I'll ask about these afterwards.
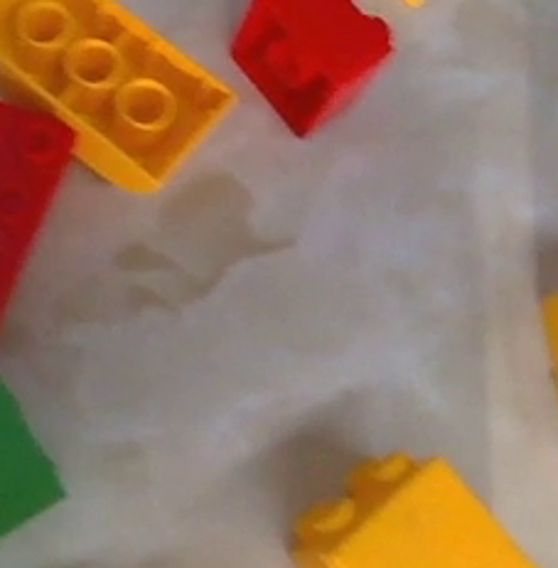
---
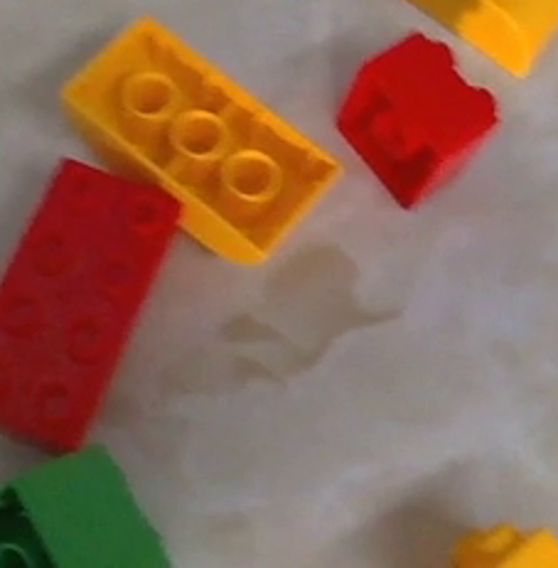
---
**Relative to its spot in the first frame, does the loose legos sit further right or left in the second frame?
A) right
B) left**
A

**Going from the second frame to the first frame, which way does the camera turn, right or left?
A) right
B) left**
A

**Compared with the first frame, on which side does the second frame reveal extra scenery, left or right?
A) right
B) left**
B

